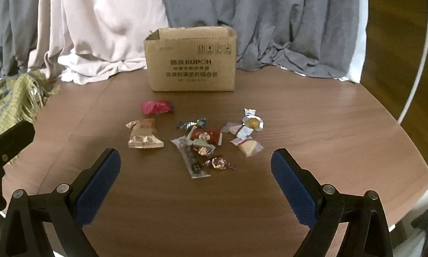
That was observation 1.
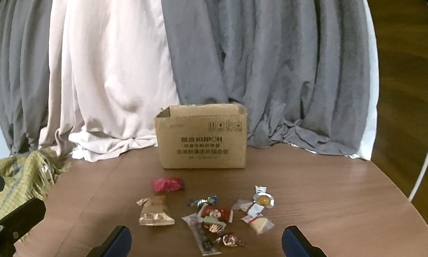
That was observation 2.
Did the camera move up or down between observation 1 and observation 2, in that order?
up
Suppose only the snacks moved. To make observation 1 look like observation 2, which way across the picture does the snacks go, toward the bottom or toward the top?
toward the bottom
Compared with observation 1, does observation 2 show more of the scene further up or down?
up
